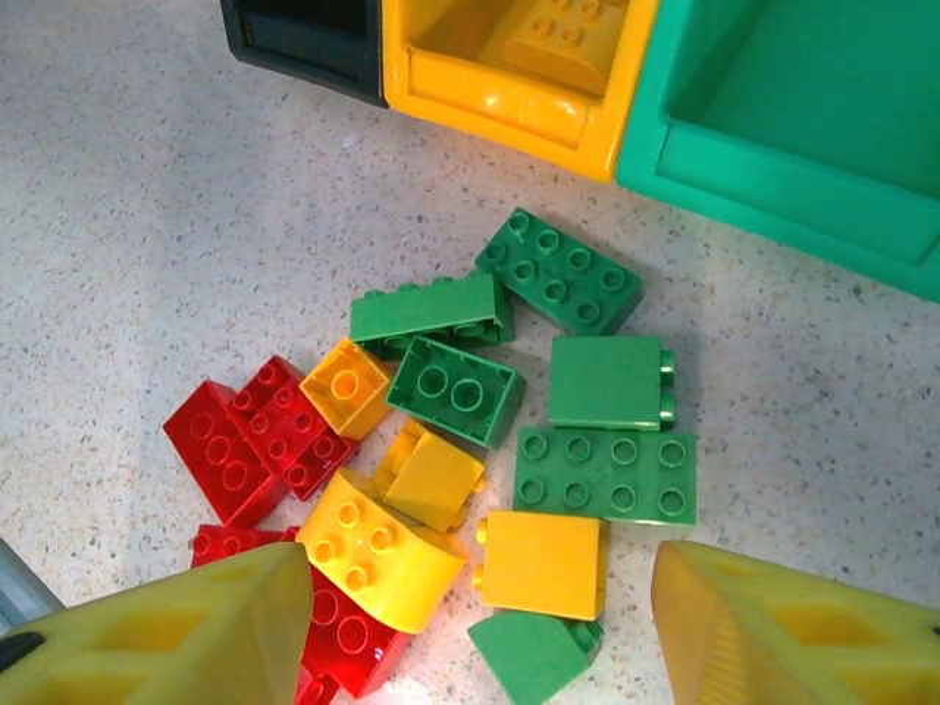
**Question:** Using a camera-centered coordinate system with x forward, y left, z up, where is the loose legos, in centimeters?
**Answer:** (20.3, -4.6, -4.2)

